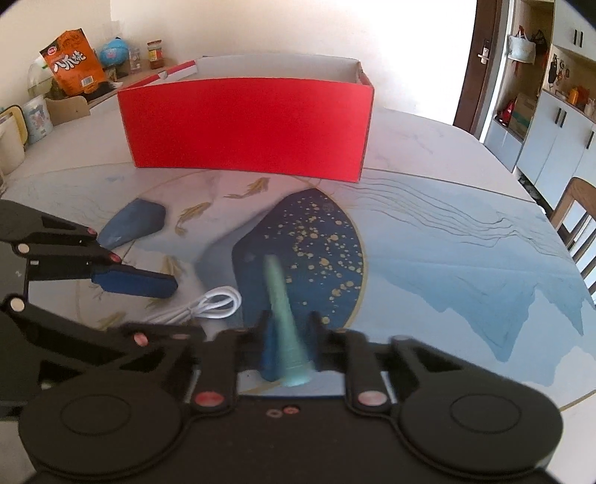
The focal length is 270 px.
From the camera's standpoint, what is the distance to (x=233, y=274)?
19.5cm

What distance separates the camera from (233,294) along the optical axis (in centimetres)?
16.8

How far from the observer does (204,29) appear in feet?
2.715

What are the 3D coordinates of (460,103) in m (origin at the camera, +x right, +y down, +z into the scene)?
(1.771, -1.578, 2.187)

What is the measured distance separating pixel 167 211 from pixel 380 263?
196mm

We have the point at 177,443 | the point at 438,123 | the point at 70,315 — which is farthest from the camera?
the point at 438,123

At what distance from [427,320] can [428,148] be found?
0.308 metres

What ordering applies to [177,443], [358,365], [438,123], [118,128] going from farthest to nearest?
[438,123]
[118,128]
[358,365]
[177,443]

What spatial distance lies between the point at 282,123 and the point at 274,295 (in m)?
0.162

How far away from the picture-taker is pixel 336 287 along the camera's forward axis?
0.190 meters

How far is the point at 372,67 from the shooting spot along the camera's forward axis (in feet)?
3.002

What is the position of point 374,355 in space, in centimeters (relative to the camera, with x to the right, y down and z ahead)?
(2.5, 3.0, 7.7)

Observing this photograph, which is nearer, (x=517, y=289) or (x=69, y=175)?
(x=517, y=289)

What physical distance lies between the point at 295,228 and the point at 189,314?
111 millimetres

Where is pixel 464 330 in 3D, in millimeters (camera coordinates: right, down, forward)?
(123, 54, 164)

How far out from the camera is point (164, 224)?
0.231 metres

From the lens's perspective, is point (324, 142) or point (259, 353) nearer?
point (259, 353)

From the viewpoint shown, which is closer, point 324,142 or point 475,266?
point 475,266

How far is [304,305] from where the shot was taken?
0.179 metres

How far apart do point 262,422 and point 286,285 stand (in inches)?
5.55

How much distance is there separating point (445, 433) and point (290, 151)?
26.5 cm

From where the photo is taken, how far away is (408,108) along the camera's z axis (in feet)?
3.362

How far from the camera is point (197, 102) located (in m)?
0.232
